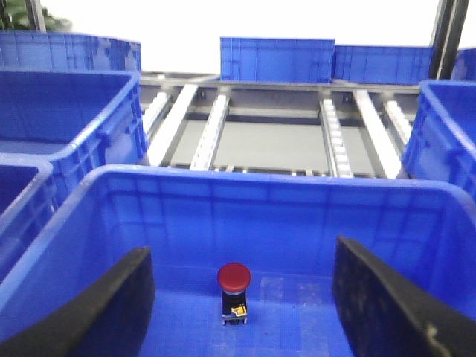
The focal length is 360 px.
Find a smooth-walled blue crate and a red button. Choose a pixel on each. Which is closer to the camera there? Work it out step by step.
Smooth-walled blue crate: pixel (202, 221), depth ~ 46.1 cm
Red button: pixel (233, 274), depth ~ 41.3 cm
Depths: 41.3 < 46.1
Answer: red button
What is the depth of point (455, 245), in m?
0.385
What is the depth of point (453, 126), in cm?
51.6
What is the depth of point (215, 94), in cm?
103.1
